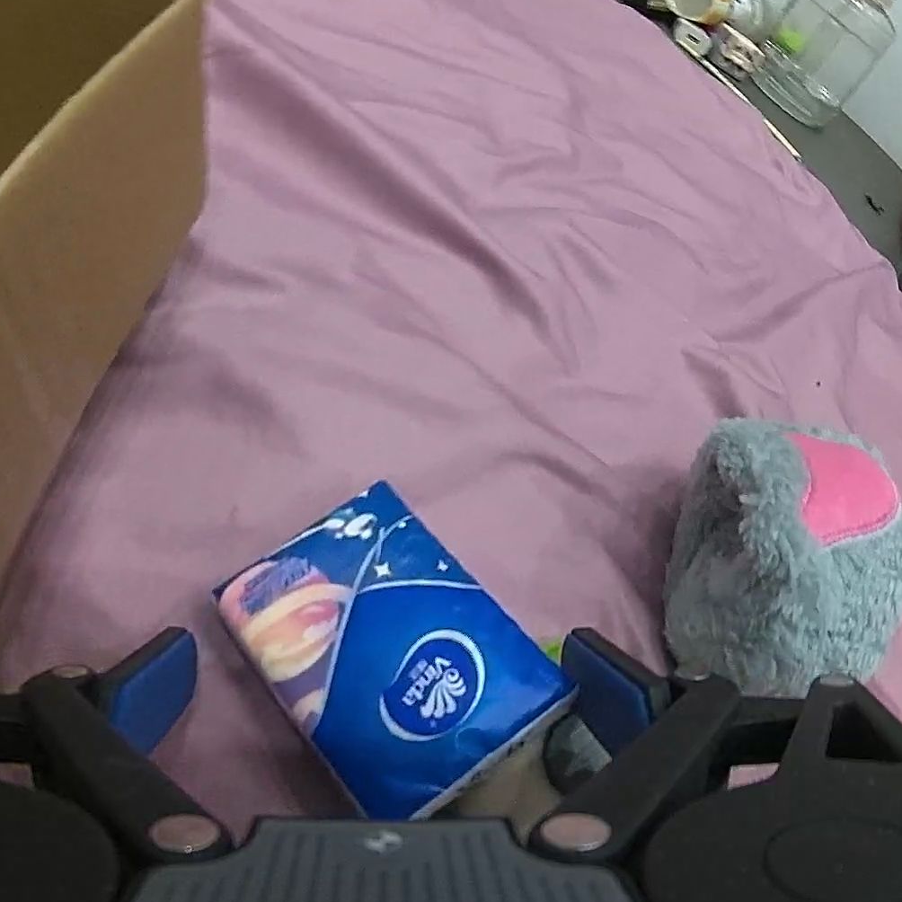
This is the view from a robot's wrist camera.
In standard image coordinates, where y grows downward, which of the fuzzy grey plush toy at [794, 543] or the blue tissue pack at [411, 680] has the larger y value? Answer: The blue tissue pack.
If a laser dot intended for the fuzzy grey plush toy at [794, 543] fell on the blue tissue pack at [411, 680], would the dot be off to the right or left of where it should be? Answer: Left.
To tow the fuzzy grey plush toy at [794, 543] farther from the blue tissue pack at [411, 680], which way should the robot drag it, left or right? Answer: Right.
